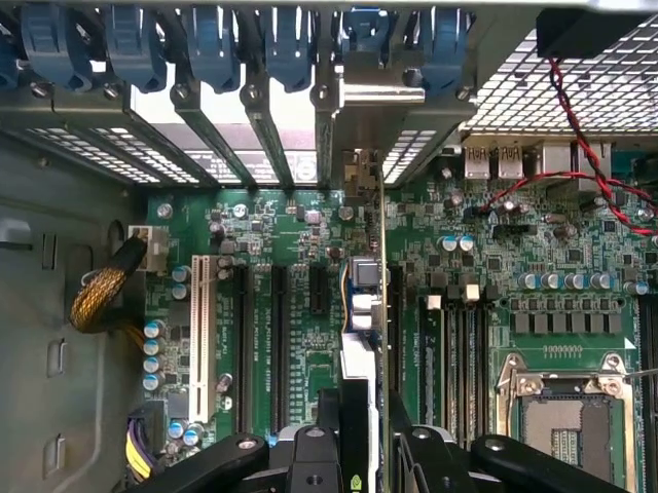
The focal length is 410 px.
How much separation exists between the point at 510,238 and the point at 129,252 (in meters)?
0.20

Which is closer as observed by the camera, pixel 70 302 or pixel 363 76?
pixel 363 76

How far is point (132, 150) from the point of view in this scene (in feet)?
0.51

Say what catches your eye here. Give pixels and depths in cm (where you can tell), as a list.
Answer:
- gpu [356, 355]
- steel slot covers [207, 128]: 13.4 cm
- silver bracket [364, 108]: 11.6 cm
- glossy green motherboard [535, 257]: 22.6 cm

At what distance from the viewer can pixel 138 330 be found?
0.22m

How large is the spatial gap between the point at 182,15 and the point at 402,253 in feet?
0.52

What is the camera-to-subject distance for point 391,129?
13.2 centimetres

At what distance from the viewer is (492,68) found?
0.13 meters

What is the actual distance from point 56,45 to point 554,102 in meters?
0.17

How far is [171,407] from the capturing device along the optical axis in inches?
8.46

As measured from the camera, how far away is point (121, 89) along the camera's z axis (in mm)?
116

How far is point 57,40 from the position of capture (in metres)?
0.10

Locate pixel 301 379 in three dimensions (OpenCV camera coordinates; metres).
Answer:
(-0.014, 0.070, 0.220)

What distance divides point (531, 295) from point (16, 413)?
240mm

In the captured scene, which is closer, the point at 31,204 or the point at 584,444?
the point at 31,204

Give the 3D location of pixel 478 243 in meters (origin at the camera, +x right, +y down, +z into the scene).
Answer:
(0.084, -0.004, 0.226)

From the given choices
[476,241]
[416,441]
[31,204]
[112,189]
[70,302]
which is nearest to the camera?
[416,441]

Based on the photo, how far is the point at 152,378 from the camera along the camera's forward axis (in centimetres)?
21.1
